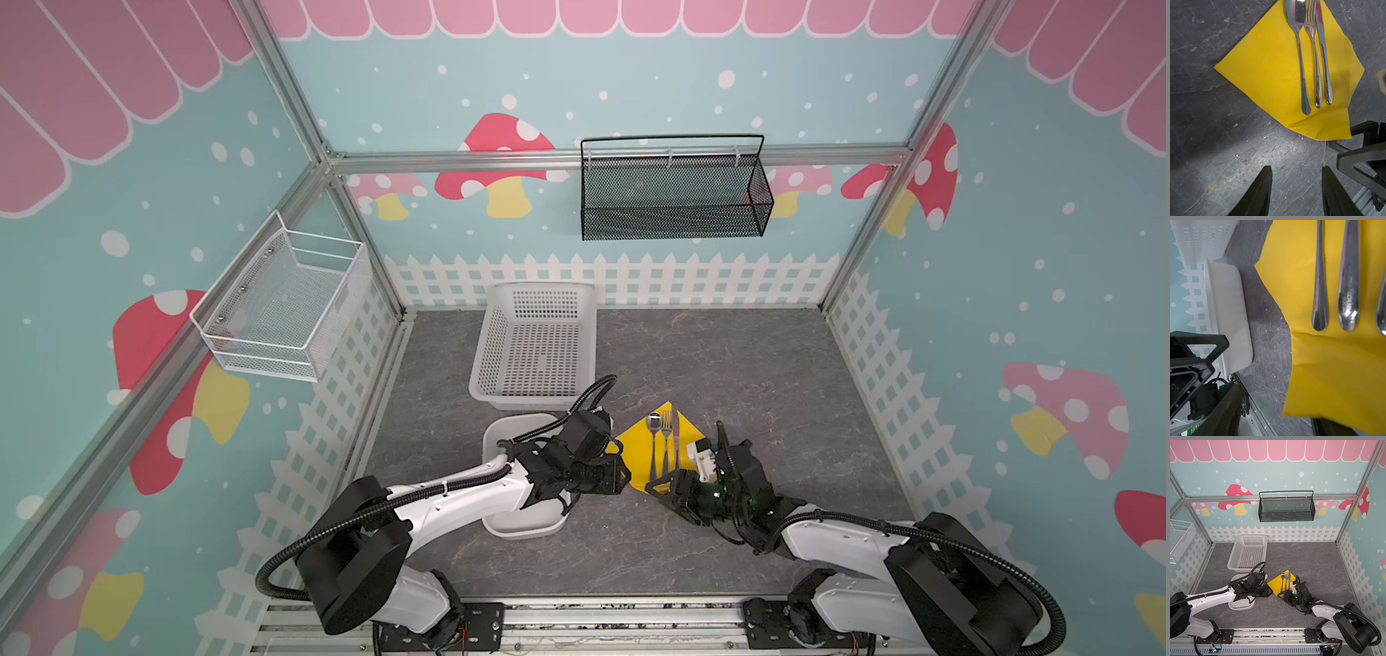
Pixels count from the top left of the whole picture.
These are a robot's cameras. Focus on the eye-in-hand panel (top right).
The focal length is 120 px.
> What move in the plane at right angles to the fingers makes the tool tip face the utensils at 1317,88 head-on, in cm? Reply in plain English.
Move 3.8 centimetres right and 2.0 centimetres up to align with the utensils at 1317,88.
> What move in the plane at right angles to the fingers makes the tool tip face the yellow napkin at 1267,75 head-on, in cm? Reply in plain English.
Move 3.6 centimetres left and 4.9 centimetres up to align with the yellow napkin at 1267,75.
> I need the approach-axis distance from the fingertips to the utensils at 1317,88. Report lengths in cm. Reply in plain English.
Approximately 12.8 centimetres.
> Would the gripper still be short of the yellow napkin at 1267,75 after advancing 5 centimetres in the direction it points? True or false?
True.
